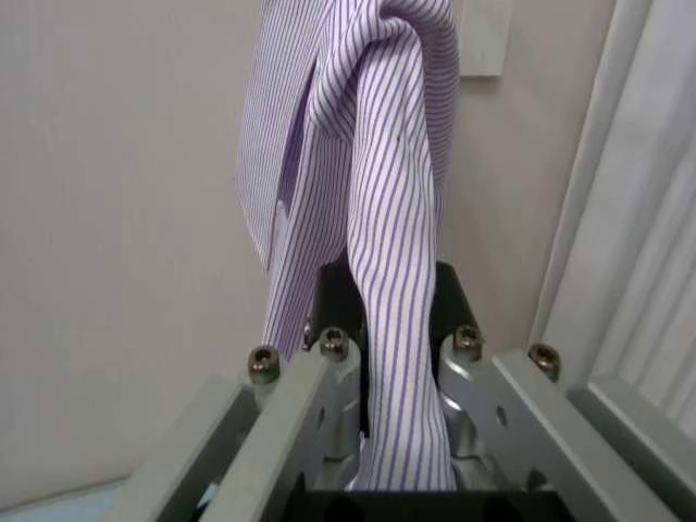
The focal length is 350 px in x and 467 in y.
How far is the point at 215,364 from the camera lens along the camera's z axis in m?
0.649

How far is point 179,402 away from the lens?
25.81 inches

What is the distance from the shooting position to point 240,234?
56.2cm
